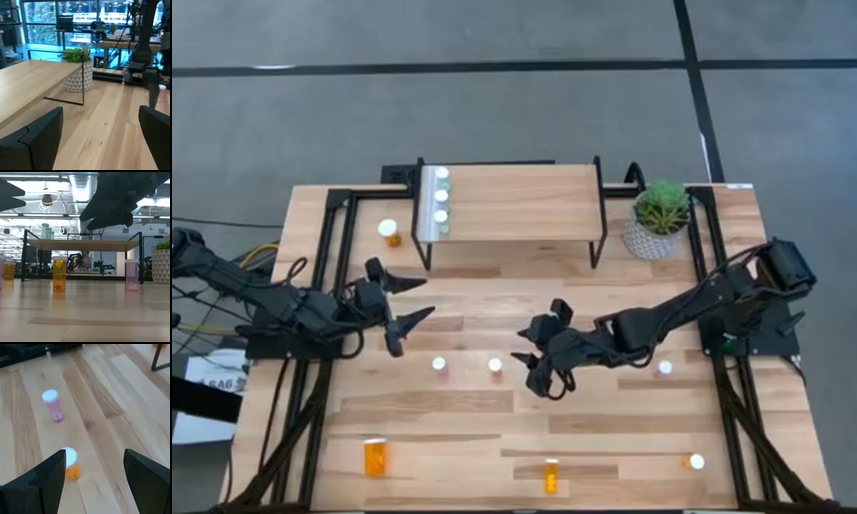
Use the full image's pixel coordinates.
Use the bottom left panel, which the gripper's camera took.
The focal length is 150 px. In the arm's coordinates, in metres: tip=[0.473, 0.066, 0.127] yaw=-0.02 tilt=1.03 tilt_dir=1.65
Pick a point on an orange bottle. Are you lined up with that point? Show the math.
Orange bottle: at (69, 463)
Spot straight below the gripper: (103, 500)
Error right in the picture ~ -0.035 m
Error up in the picture ~ 0.027 m
Picture right, in the arm's axes = (cos(yaw), sin(yaw)) = (cos(-0.02), sin(-0.02)) = (1.000, -0.020)
Picture up, in the arm's axes = (-sin(yaw), cos(yaw)) = (0.020, 1.000)
Move = error right * picture right + error up * picture up = -0.035 * (1.000, -0.020) + 0.027 * (0.020, 1.000) = (-0.034, 0.028) m
Target = tip + move = (0.473, 0.066) + (-0.034, 0.028) = (0.439, 0.094) m
Length of the move = sqrt((-0.034)**2 + 0.028**2) = 0.044 m
Lined up (within 0.02 m)? 0.044 >= 0.02, so no
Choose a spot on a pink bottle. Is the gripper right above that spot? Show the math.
Pink bottle: at (52, 403)
Spot straight below the gripper: (103, 500)
Error right in the picture ~ -0.071 m
Error up in the picture ~ 0.138 m
Picture right, in the arm's axes = (cos(yaw), sin(yaw)) = (cos(-0.02), sin(-0.02)) = (1.000, -0.020)
Picture up, in the arm's axes = (-sin(yaw), cos(yaw)) = (0.020, 1.000)
Move = error right * picture right + error up * picture up = -0.071 * (1.000, -0.020) + 0.138 * (0.020, 1.000) = (-0.068, 0.139) m
Target = tip + move = (0.473, 0.066) + (-0.068, 0.139) = (0.405, 0.205) m
Length of the move = sqrt((-0.068)**2 + 0.139**2) = 0.155 m
Lined up (within 0.02 m)? 0.155 >= 0.02, so no
